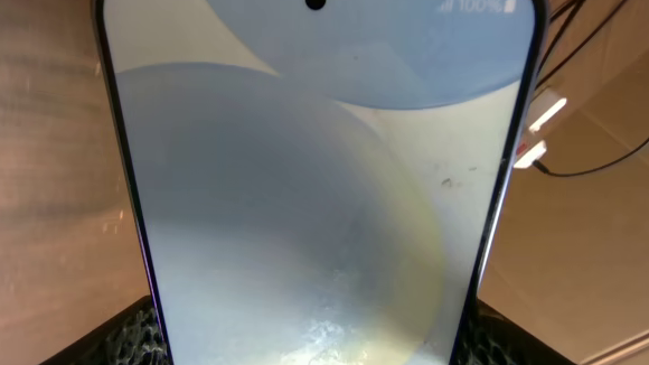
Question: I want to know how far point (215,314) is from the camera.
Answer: 8.4 centimeters

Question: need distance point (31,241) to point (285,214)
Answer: 15.2 centimeters

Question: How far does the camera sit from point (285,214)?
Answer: 7.5 centimeters

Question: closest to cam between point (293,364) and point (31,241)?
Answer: point (293,364)

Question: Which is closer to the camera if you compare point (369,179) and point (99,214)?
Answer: point (369,179)

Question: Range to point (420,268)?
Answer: 8.0 centimeters

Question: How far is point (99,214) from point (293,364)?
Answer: 13.3 centimeters

